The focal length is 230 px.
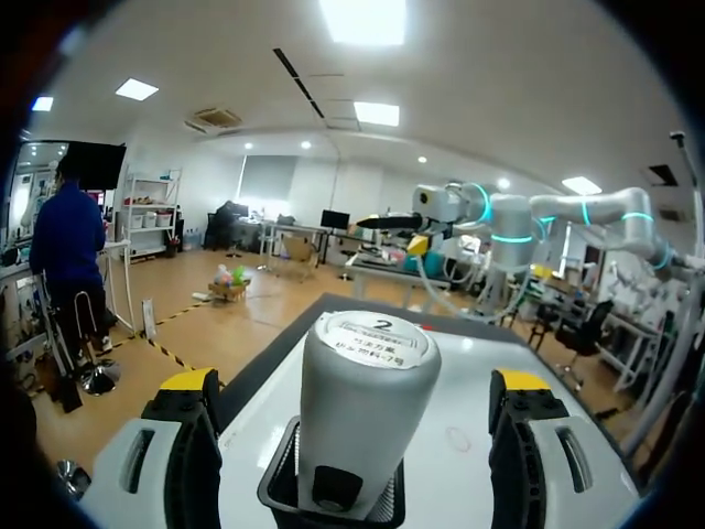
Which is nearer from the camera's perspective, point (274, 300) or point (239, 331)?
point (239, 331)

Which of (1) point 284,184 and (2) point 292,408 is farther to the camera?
(1) point 284,184

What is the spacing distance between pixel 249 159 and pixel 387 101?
3.744 m

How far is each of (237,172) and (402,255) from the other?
5.132 m

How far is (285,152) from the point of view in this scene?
4.612m

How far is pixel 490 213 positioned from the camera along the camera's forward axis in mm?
458

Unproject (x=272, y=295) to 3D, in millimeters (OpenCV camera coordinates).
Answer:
(-1069, 287, 2771)

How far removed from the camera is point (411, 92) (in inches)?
78.49

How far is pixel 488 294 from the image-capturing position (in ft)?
6.755

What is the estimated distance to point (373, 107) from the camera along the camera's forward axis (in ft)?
8.166

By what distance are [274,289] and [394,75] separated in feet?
9.818

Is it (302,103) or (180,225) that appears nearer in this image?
(302,103)

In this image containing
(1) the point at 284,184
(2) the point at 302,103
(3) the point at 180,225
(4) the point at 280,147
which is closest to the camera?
(2) the point at 302,103

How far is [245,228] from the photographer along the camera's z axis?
15.542 ft

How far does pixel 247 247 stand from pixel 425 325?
5.044 m

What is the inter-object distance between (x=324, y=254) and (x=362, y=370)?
5006 mm

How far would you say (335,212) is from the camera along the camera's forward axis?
4.618m

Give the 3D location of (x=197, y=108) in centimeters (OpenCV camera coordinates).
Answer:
(-252.8, -258.9, 230.7)

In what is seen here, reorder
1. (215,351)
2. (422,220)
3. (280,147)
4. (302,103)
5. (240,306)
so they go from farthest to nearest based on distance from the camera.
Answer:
(280,147) → (302,103) → (240,306) → (215,351) → (422,220)

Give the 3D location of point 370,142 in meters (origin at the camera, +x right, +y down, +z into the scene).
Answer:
(0.218, -2.300, 3.666)

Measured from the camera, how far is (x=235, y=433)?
0.613ft

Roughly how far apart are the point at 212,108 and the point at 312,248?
2.924 meters

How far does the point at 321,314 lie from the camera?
22.99 inches
